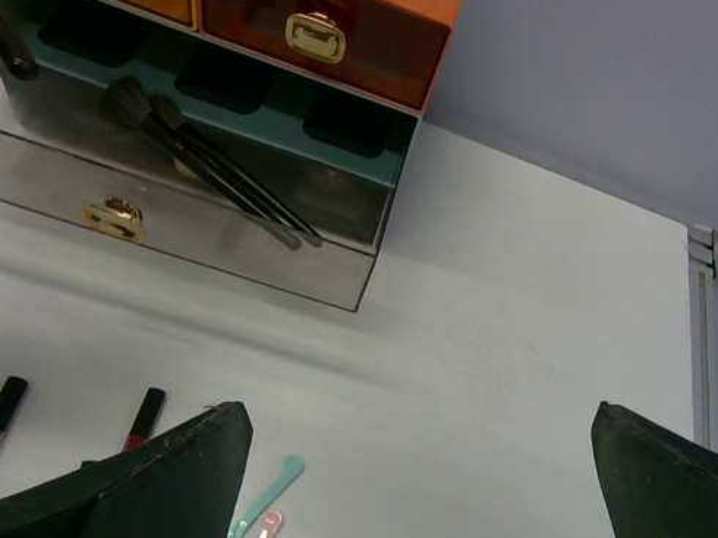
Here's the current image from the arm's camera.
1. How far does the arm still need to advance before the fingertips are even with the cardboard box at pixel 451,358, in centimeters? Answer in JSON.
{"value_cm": null}
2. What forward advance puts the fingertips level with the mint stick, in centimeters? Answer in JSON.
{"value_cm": 10.8}
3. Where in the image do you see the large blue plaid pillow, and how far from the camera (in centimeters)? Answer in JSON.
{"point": null, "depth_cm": null}
